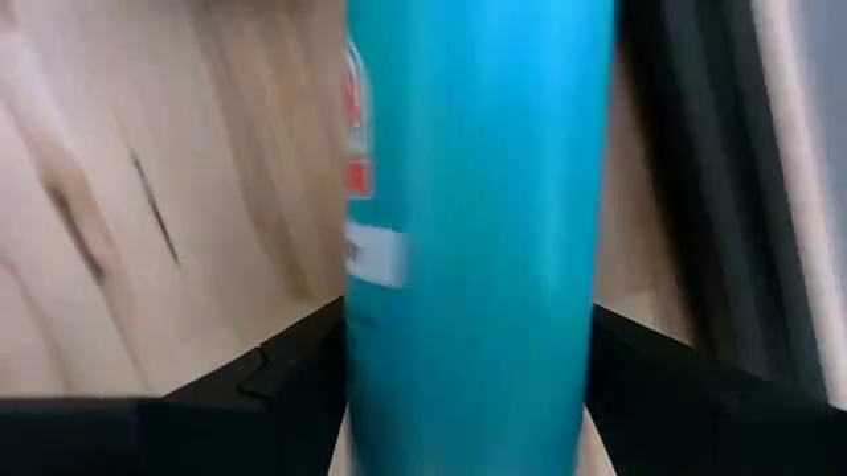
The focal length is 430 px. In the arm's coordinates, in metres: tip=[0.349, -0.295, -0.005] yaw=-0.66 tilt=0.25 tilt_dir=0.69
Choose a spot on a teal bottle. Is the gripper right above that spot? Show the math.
Teal bottle: pixel (478, 226)
Where the gripper would land: (466, 312)
Gap right in the image: about -0.005 m, after correcting for the viewing angle (in raw pixels, the point is right of the landing spot)
Gap up in the image: about 0.026 m
Image right, in the arm's axes = (cos(yaw), sin(yaw)) = (cos(-0.66), sin(-0.66)) = (0.790, -0.613)
Image up, in the arm's axes = (-sin(yaw), cos(yaw)) = (0.613, 0.790)
Move = gap right * image right + gap up * image up = -0.005 * (0.790, -0.613) + 0.026 * (0.613, 0.790) = (0.012, 0.024) m
New position = tip + move = (0.349, -0.295) + (0.012, 0.024) = (0.361, -0.271) m
Distance to move = sqrt(0.012^2 + 0.024^2) = 0.027 m
Lined up (within 0.02 m)? 0.027 >= 0.02, so no
